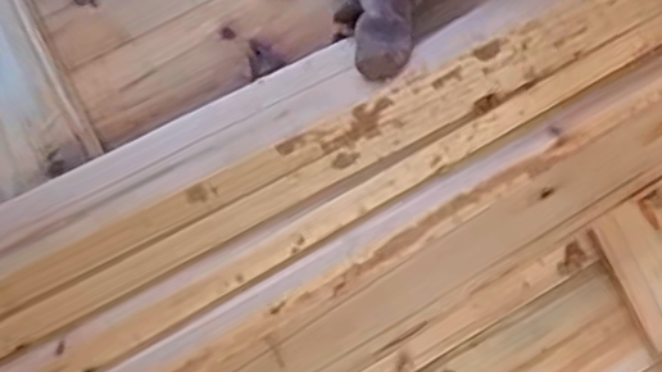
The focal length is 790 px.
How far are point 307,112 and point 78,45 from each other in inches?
8.77

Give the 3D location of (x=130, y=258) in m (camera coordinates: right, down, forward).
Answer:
(-0.100, 0.038, 0.438)

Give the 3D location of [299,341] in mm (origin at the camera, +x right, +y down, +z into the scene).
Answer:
(-15, 86, 448)

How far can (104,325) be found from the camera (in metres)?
0.436

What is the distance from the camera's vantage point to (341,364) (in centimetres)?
44.0

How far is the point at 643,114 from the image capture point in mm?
440

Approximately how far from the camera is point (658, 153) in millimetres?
446

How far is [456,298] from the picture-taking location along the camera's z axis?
0.441m

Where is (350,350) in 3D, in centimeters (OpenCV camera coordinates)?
(1.2, 9.1, 44.1)

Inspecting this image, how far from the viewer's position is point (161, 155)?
1.500 ft

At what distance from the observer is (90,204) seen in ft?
1.481

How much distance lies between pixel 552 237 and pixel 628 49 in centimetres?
11.5

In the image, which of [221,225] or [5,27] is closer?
[221,225]

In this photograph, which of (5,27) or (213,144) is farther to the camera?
(5,27)

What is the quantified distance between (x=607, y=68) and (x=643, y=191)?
0.264 ft

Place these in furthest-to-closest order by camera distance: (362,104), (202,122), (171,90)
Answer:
(171,90) → (202,122) → (362,104)

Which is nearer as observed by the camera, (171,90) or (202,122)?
(202,122)

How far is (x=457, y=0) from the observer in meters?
0.448

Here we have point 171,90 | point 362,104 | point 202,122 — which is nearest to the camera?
point 362,104

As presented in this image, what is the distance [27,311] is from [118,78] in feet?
0.597

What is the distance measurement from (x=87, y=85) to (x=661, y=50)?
0.371 meters

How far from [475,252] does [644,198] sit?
4.33 inches

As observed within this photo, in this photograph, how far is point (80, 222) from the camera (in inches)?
17.45
